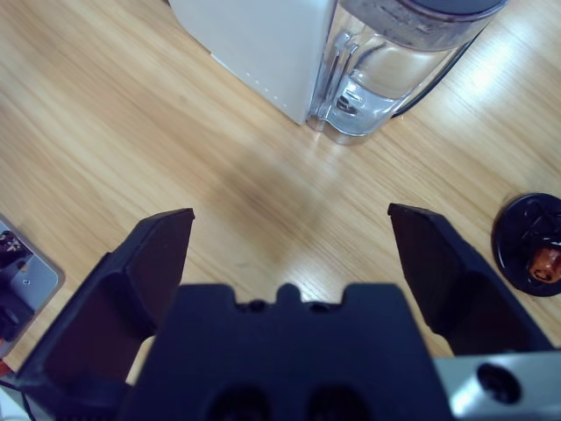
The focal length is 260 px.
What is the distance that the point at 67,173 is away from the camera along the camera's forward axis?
0.866 feet

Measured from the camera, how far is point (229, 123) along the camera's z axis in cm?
27.6

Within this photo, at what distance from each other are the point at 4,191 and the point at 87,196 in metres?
0.090

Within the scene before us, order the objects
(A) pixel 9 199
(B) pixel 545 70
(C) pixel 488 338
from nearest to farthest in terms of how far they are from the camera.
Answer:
1. (C) pixel 488 338
2. (A) pixel 9 199
3. (B) pixel 545 70

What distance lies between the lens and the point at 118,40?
277 mm

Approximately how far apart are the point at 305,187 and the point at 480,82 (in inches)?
9.27

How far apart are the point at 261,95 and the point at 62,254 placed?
260 millimetres

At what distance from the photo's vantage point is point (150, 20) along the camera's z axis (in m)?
0.280

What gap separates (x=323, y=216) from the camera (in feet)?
0.894

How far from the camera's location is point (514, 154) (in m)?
0.286

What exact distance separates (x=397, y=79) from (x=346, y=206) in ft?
0.431

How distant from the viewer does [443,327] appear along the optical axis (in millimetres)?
85

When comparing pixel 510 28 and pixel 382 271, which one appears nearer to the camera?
pixel 382 271

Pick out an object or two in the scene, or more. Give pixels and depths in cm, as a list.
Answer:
- black round holder [530,240]: 26.7 cm

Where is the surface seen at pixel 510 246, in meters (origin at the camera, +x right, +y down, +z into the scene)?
(0.233, 0.024, 0.270)

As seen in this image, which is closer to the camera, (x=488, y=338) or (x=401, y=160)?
(x=488, y=338)

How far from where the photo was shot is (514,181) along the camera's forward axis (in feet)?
0.931

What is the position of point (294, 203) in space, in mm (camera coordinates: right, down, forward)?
(6, -21, 272)
